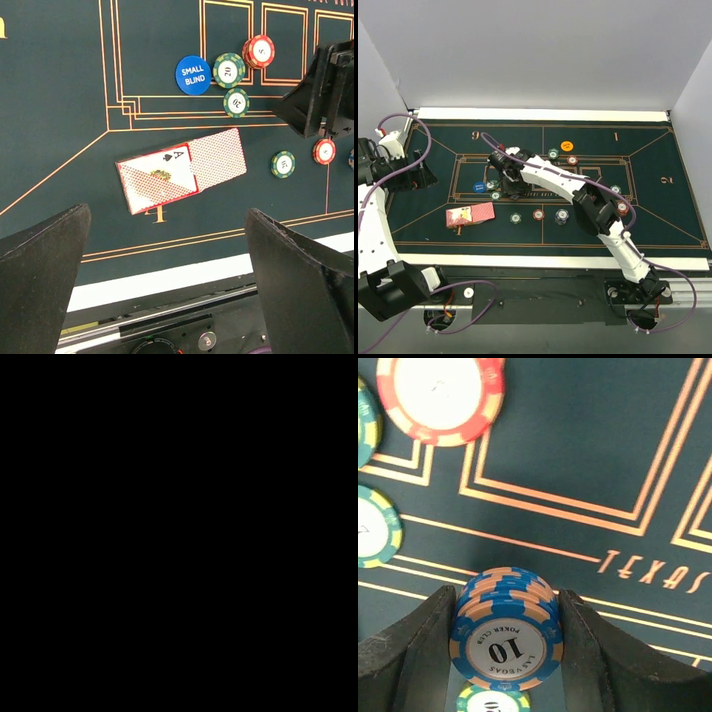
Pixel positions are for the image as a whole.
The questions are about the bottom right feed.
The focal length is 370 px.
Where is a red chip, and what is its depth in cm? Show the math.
Location: (440, 382)
Edges: (377, 385), (503, 385)
Apparent size = 503 - 377 = 126 px
True size ≈ 4.1 cm
Depth = focal length · true size / apparent size = 370 · 4.1 / 126 = 12.0 cm
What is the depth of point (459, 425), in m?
0.122
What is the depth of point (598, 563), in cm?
16.3
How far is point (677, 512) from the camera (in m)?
0.150
